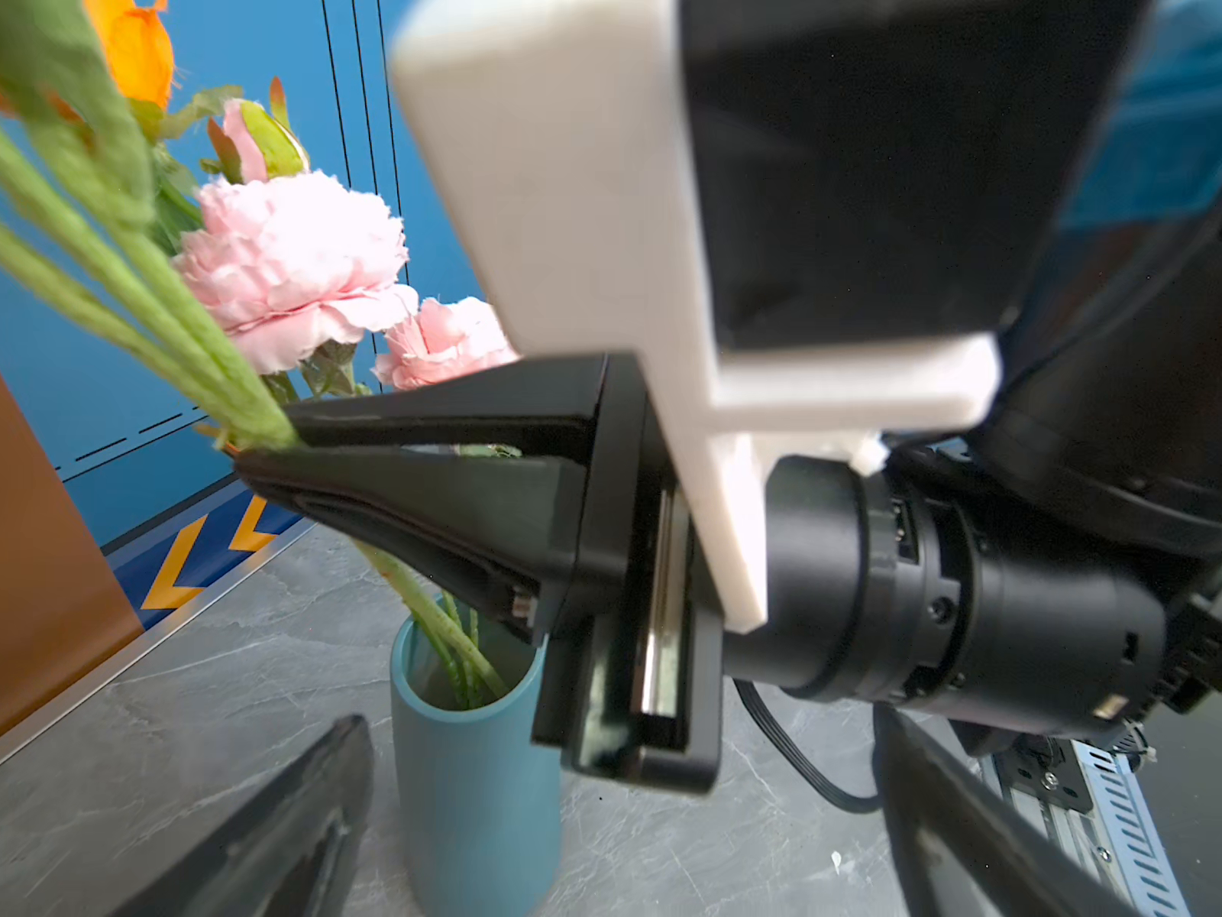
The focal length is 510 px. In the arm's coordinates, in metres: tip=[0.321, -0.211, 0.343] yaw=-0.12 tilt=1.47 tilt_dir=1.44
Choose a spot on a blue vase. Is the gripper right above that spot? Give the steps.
Blue vase: at (478, 781)
Where the gripper would land: (620, 746)
Gap right in the image ≈ -0.049 m
Gap up in the image ≈ 0.071 m, after correcting for the viewing angle (in raw pixels, the point is below the landing spot)
Image right, in the arm's axes = (cos(yaw), sin(yaw)) = (cos(-0.12), sin(-0.12)) = (0.993, -0.120)
Image up, in the arm's axes = (-sin(yaw), cos(yaw)) = (0.120, 0.993)
Move = gap right · image right + gap up · image up = -0.049 · (0.993, -0.120) + 0.071 · (0.120, 0.993) = (-0.040, 0.076) m
Target = tip + move = (0.321, -0.211) + (-0.040, 0.076) = (0.281, -0.135) m
Length of the move = √((-0.040)² + 0.076²) = 0.086 m
Lined up (within 0.02 m)? 0.086 ≥ 0.02, so no
